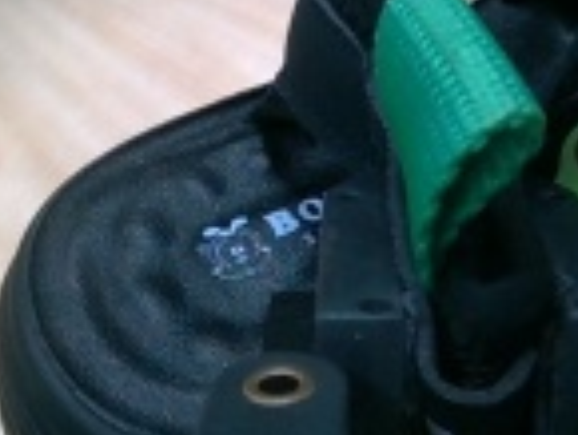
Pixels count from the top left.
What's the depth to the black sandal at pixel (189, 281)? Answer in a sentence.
Relative to the camera, the black sandal at pixel (189, 281) sits at a depth of 0.121 m.
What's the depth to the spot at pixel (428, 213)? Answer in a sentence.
Relative to the camera, the spot at pixel (428, 213) sits at a depth of 0.087 m.
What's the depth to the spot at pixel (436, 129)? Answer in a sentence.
Relative to the camera, the spot at pixel (436, 129) sits at a depth of 0.088 m.
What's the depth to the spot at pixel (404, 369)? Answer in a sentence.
Relative to the camera, the spot at pixel (404, 369) sits at a depth of 0.077 m.
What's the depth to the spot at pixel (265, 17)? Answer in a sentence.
Relative to the camera, the spot at pixel (265, 17) sits at a depth of 0.259 m.
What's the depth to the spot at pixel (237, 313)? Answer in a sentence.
Relative to the camera, the spot at pixel (237, 313) sits at a depth of 0.114 m.
